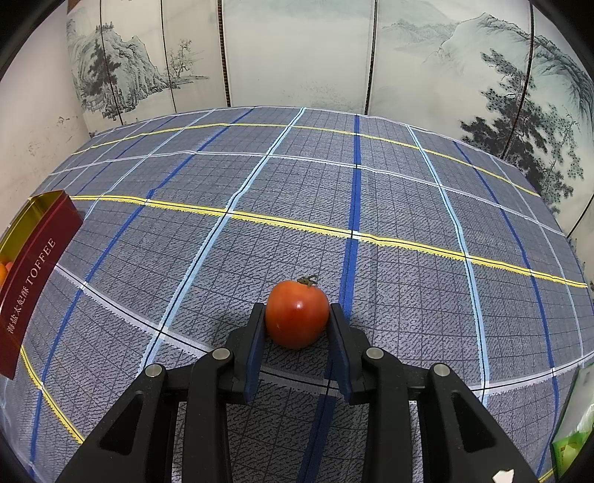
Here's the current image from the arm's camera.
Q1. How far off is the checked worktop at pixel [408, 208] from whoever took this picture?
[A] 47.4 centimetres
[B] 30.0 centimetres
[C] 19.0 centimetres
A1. C

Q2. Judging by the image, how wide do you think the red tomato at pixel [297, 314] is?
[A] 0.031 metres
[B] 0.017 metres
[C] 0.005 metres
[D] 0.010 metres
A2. A

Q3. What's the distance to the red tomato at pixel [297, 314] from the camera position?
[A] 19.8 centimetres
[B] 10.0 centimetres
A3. B

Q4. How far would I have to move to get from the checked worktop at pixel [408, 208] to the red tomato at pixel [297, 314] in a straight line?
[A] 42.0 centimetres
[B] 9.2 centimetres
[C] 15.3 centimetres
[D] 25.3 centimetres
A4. C

